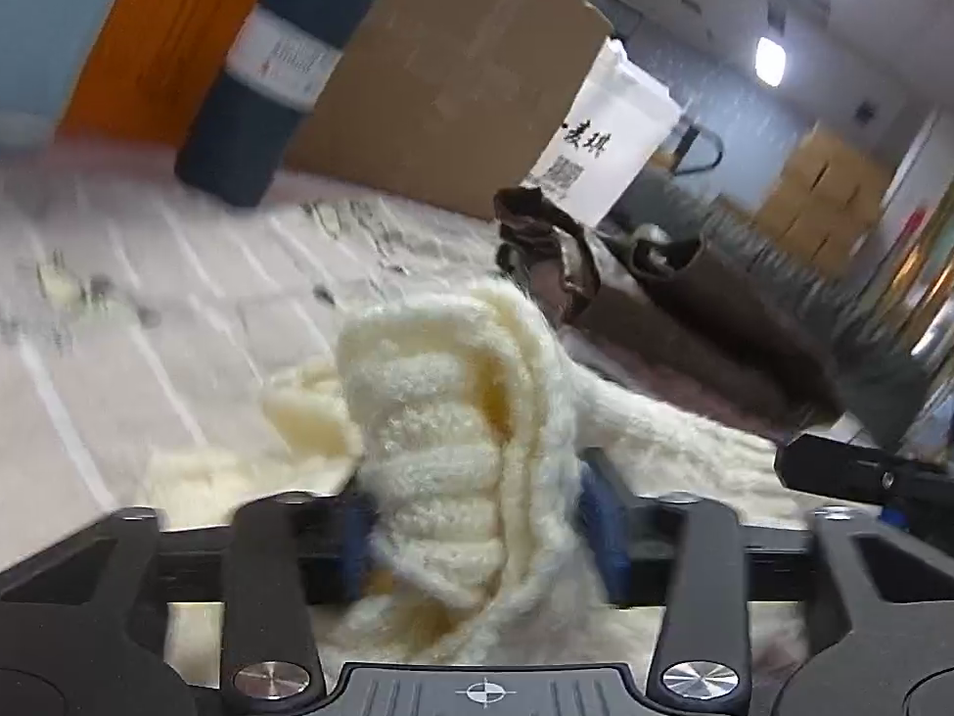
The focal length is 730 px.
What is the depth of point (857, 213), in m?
3.692
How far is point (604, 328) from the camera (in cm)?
44.5
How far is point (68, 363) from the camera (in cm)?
20.4
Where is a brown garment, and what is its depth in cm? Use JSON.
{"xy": [673, 306], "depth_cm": 46.3}
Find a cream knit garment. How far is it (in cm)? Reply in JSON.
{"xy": [462, 416], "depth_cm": 11.2}
